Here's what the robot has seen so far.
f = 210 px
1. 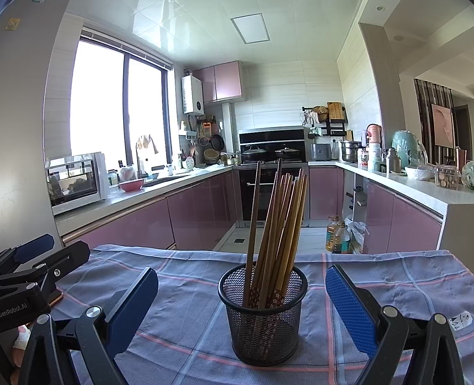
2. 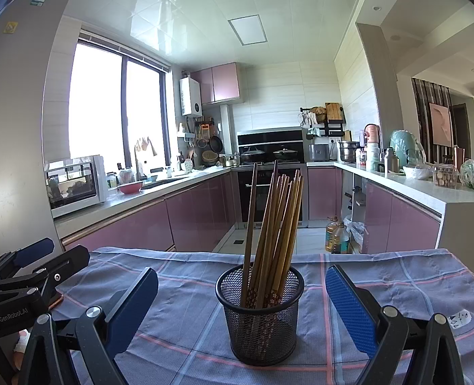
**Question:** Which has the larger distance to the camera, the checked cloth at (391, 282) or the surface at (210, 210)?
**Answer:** The surface at (210, 210)

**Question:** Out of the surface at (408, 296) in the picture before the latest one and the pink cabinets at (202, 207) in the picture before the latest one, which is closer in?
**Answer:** The surface at (408, 296) in the picture before the latest one

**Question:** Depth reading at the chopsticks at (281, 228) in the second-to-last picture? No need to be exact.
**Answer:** 0.2 m

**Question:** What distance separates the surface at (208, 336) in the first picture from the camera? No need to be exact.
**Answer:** 0.2 m

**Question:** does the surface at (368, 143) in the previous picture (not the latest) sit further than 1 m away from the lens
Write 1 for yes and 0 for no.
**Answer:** 1

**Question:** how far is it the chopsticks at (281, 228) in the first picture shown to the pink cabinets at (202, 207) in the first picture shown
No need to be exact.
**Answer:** 1.6 m

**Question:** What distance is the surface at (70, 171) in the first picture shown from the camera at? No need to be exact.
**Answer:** 0.7 m

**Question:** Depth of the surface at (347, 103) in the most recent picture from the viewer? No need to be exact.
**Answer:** 2.3 m

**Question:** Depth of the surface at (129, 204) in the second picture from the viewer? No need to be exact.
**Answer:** 0.9 m

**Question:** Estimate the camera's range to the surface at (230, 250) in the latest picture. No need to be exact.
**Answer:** 2.1 m

